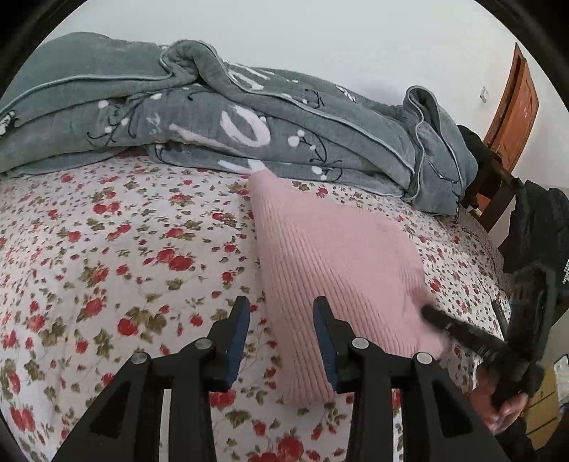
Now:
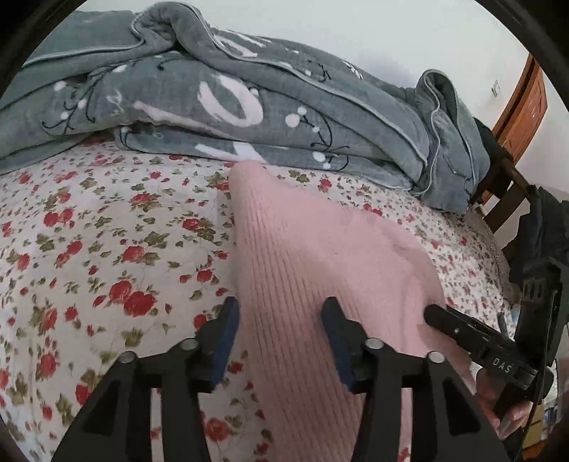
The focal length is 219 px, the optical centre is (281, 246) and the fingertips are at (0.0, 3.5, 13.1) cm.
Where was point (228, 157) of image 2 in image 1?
[243, 171]
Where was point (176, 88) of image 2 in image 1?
[203, 115]
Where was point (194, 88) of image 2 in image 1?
[217, 115]
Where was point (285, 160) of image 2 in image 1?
[289, 173]
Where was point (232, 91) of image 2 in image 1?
[246, 119]
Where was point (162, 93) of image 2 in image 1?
[193, 119]
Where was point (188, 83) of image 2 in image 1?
[212, 111]
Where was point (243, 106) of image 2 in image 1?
[254, 131]
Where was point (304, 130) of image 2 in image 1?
[303, 149]
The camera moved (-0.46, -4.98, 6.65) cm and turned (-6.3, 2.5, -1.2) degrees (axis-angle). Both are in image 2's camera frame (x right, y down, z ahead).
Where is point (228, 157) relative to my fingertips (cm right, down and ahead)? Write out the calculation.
Same point in image 1: (243, 171)
Lens distortion: too large to triangulate
Depth by eye ≈ 27.5 cm
Right of the camera ≈ -7.2 cm
Down from the camera ≈ -12.2 cm
From the fingertips = (right, down, depth) - fingertips = (-7.2, -12.2, 27.5) - (0.0, 3.5, 13.1) = (-7.2, -15.7, 14.4) cm
Between the fingers? no
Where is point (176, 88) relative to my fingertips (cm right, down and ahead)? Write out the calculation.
Same point in image 1: (203, 115)
Lens distortion: too large to triangulate
Depth by eye ≈ 18.8 cm
Right of the camera ≈ -12.4 cm
Down from the camera ≈ -19.0 cm
From the fingertips = (right, down, depth) - fingertips = (-12.4, -19.0, 18.8) - (0.0, 3.5, 13.1) = (-12.4, -22.5, 5.7) cm
Between the fingers? no
